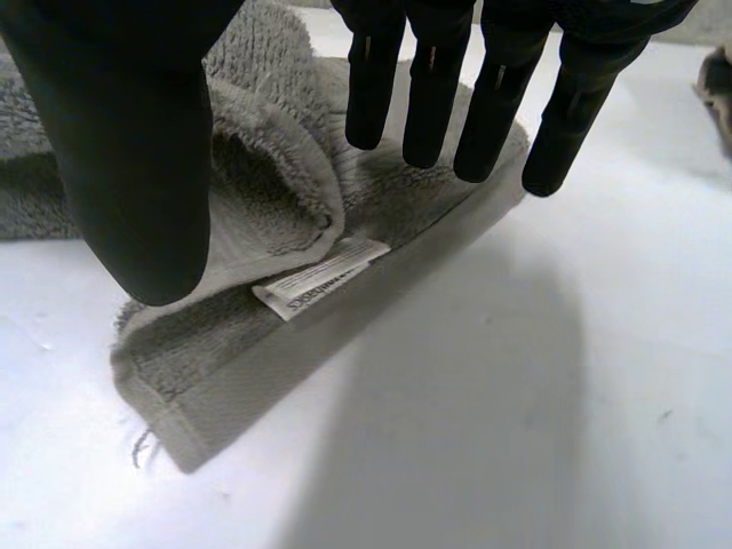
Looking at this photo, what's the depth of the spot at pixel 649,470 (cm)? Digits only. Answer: 12.9
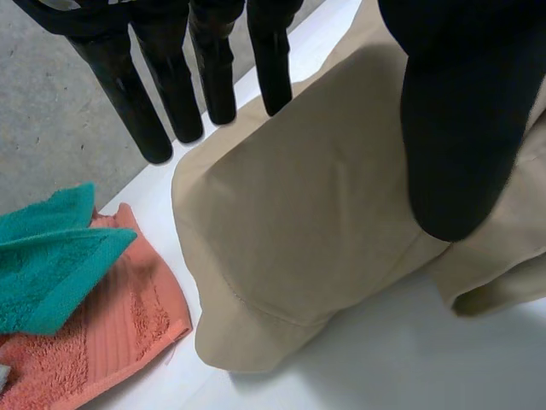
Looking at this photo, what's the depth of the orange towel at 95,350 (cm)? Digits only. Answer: 20.7
